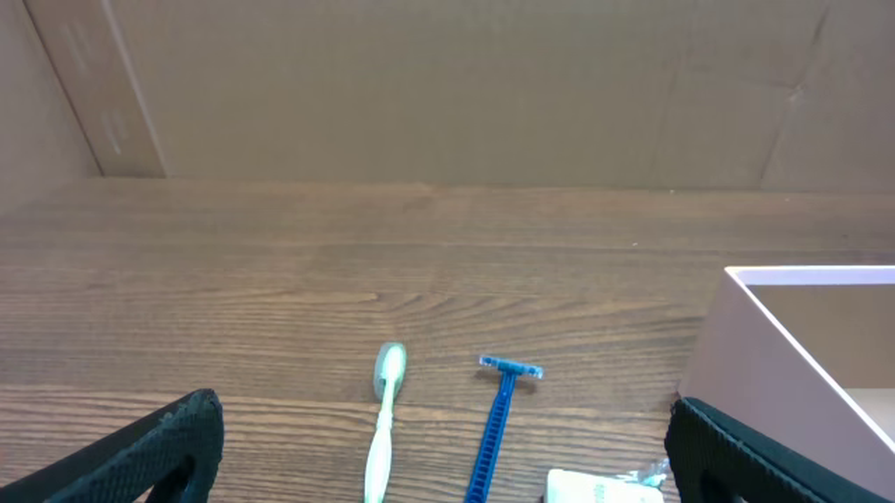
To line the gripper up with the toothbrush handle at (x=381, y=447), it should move 3.8 cm to the left and 14.1 cm down.
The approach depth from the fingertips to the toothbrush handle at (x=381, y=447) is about 11.2 cm.
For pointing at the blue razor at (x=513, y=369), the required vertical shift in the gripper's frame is down.
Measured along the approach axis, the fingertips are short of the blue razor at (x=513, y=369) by 17.3 cm.
